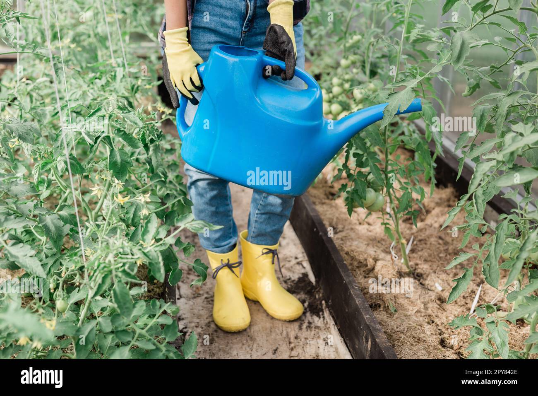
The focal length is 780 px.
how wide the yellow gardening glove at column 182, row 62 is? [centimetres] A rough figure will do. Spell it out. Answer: nine centimetres
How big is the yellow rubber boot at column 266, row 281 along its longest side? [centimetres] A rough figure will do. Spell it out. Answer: twenty-eight centimetres
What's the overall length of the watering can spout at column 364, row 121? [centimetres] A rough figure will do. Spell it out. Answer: twenty-two centimetres
